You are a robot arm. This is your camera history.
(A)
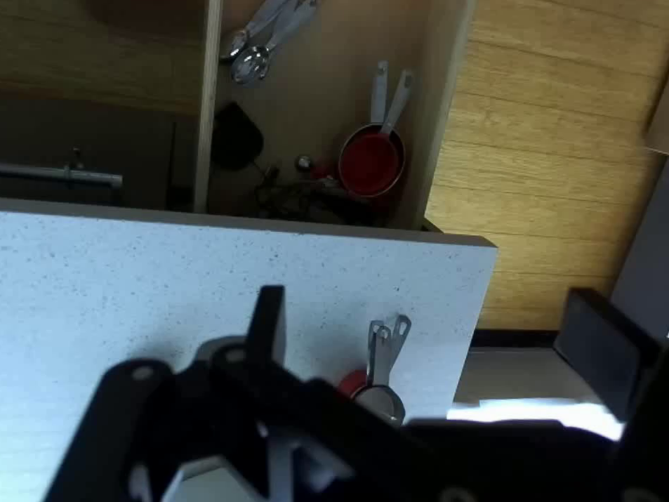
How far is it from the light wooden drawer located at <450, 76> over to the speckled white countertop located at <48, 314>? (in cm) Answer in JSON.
{"answer_cm": 46.8}
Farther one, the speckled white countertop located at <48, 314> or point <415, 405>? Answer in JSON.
{"answer": "point <415, 405>"}
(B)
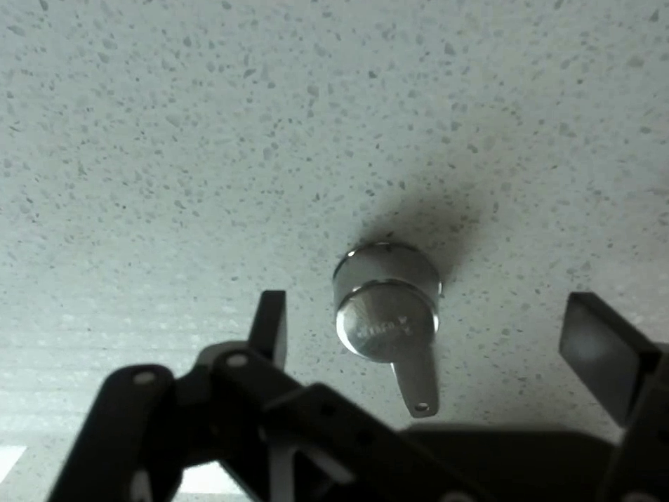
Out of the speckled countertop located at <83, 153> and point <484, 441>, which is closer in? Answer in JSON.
{"answer": "point <484, 441>"}
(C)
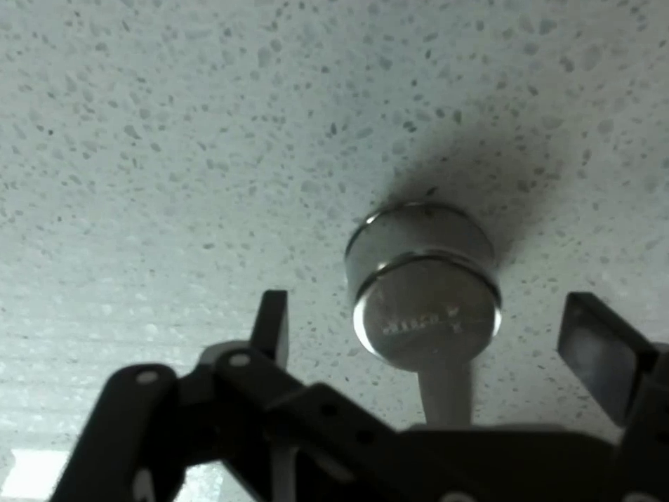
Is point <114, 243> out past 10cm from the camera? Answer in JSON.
{"answer": true}
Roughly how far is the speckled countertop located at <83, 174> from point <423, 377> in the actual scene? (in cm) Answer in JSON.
{"answer_cm": 15.4}
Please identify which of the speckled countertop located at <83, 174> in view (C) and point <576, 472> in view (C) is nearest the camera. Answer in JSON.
{"answer": "point <576, 472> in view (C)"}
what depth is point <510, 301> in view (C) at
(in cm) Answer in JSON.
{"answer_cm": 19.8}
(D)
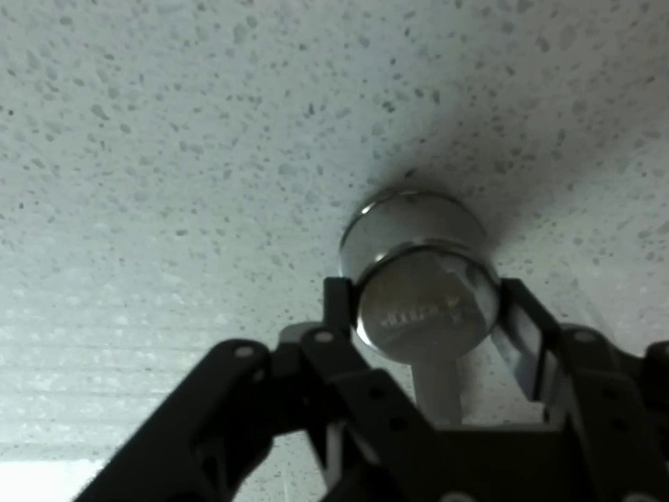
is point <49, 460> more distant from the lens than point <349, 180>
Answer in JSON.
{"answer": true}
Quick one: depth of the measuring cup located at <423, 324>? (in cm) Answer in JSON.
{"answer_cm": 15.7}
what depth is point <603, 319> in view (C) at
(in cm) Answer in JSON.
{"answer_cm": 13.8}
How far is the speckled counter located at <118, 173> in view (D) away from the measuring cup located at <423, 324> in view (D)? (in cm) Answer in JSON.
{"answer_cm": 11.1}
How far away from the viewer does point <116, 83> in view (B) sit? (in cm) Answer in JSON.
{"answer_cm": 21.7}
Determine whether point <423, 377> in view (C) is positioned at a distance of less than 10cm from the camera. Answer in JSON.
{"answer": false}
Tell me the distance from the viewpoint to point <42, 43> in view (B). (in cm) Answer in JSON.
{"answer_cm": 21.0}
